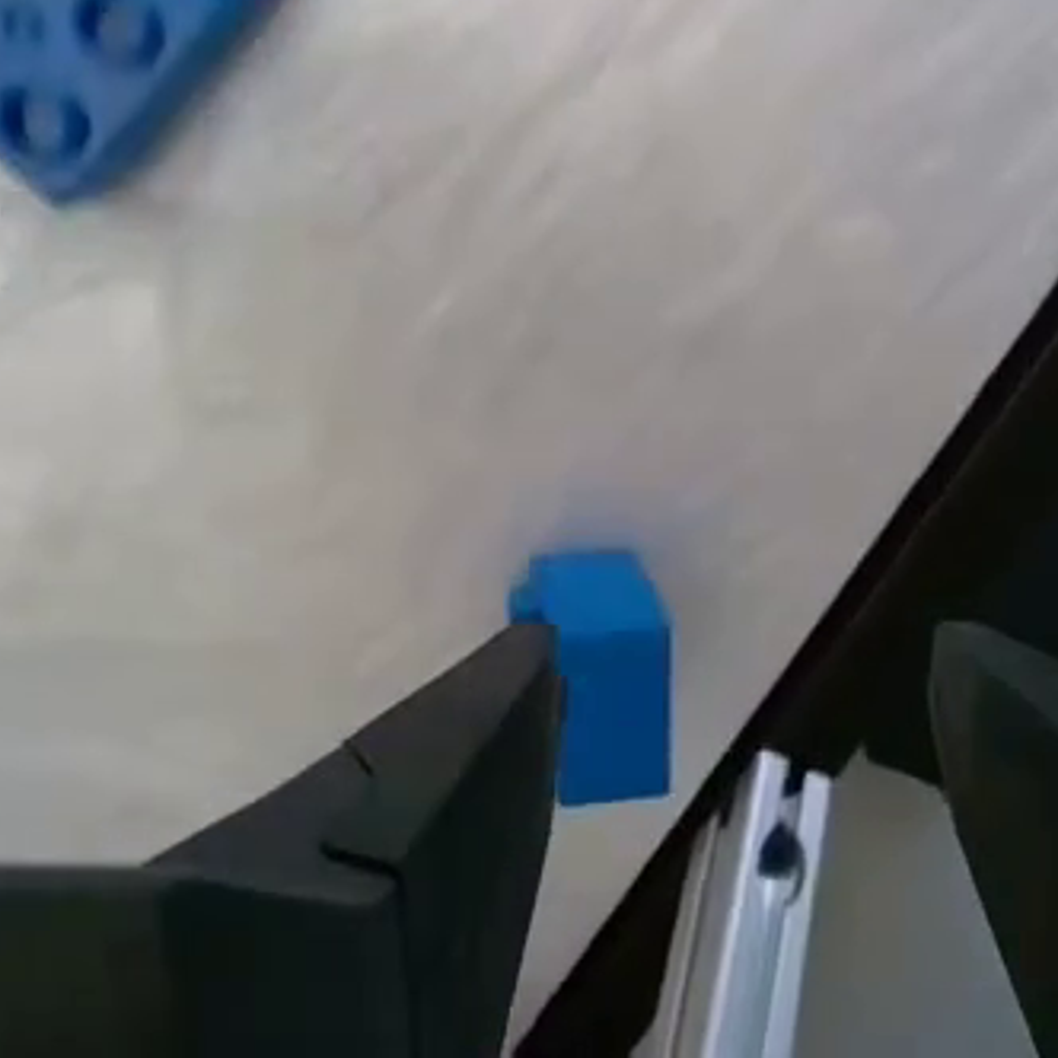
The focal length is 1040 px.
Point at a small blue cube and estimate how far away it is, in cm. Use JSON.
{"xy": [597, 667], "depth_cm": 15.9}
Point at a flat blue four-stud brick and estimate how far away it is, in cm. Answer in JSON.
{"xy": [65, 23], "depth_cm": 12.4}
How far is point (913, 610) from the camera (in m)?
0.207
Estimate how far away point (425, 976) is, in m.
0.067
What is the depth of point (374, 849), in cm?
6.2
